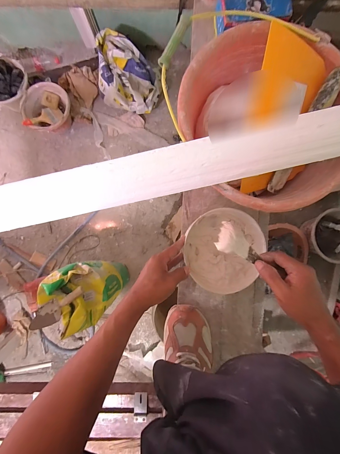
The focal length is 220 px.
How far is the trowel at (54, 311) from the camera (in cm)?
95.2
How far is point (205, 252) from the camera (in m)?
0.478
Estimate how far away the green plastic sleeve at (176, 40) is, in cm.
32.7
